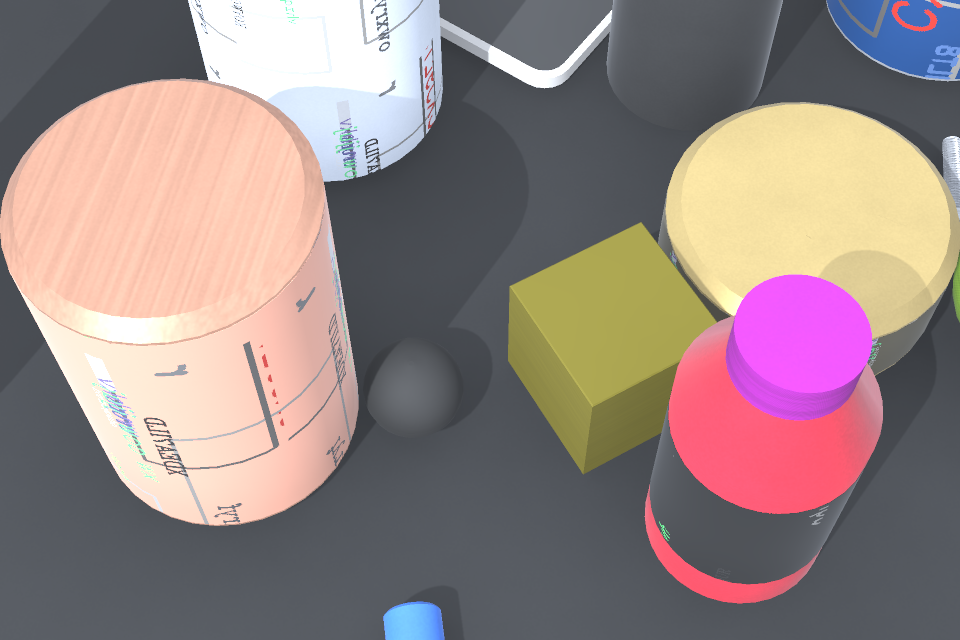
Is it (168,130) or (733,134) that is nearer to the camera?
(168,130)

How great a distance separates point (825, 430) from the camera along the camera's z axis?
1.056 ft

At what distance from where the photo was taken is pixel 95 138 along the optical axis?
13.20 inches

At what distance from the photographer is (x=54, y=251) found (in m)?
0.319

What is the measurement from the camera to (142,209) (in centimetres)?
32.5

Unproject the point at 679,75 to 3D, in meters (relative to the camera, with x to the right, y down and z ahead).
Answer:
(0.062, -0.076, 0.450)

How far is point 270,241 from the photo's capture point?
32.0 centimetres

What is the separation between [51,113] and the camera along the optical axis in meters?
0.479

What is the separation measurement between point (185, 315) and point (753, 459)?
13.1 centimetres

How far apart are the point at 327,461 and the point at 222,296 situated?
98 millimetres

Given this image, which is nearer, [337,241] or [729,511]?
[729,511]

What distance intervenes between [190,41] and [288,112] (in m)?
0.086

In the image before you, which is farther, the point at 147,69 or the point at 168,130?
the point at 147,69

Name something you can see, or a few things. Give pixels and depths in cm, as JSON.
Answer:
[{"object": "can", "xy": [814, 216], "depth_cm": 41.4}]

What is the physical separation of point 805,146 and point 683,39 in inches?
1.93

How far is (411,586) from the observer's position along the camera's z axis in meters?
0.395

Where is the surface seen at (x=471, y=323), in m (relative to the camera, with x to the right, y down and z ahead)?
(-0.003, 0.001, 0.437)

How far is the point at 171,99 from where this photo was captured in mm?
341
